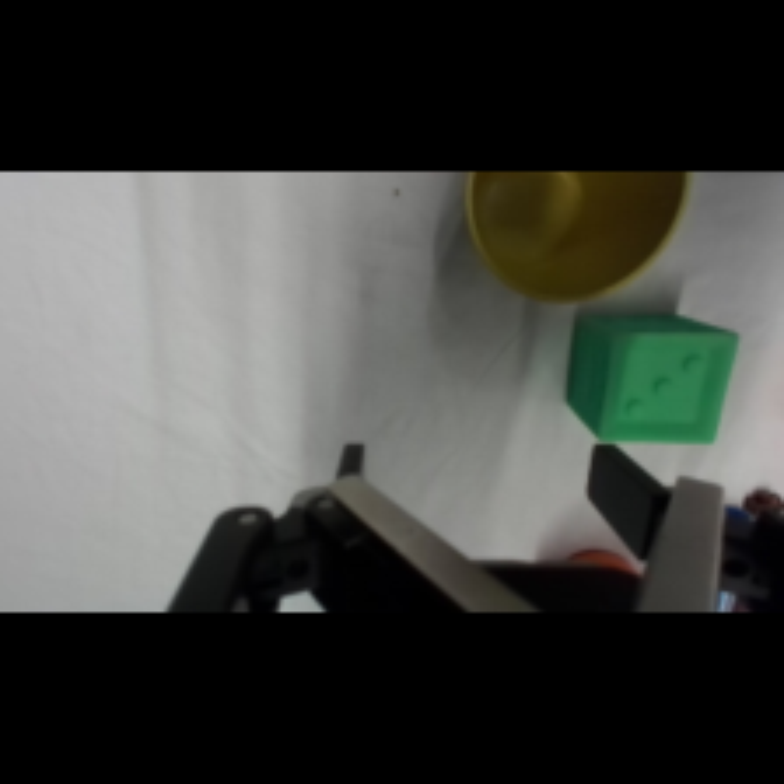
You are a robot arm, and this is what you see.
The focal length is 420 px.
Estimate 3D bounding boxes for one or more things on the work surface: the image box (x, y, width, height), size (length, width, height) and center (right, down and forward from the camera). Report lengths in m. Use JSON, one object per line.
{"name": "green cube", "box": [567, 315, 171, 129], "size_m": [0.060, 0.058, 0.052], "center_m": [0.131, -0.011, 0.225]}

